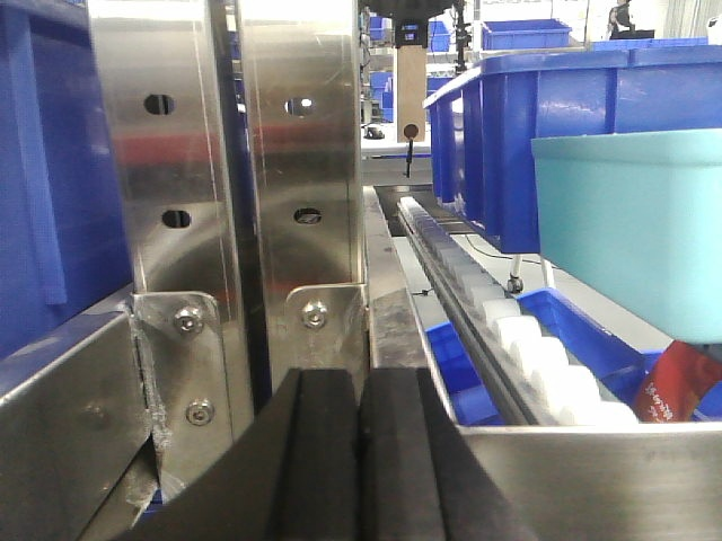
What's the camera's distance to the blue bin at (636, 230)? No need to be exact. Tell me briefly. Around 30 centimeters.
So how far away from us is the spot at pixel (516, 418) in this picture? No need to be exact. Tell me briefly. Its depth is about 28 centimeters.
Hey, which is nearer the camera, the spot at pixel (135, 154) or the white roller track at (542, 360)? Tell me briefly. The spot at pixel (135, 154) is nearer.
how far away is the steel uprights at (226, 169) from the camera in this shot
No need to be exact. Tell me briefly. Somewhere near 22 centimeters.
How far away from the viewer does the spot at pixel (195, 282) sit? No need to be exact. Tell me briefly. Depth: 25 centimeters.
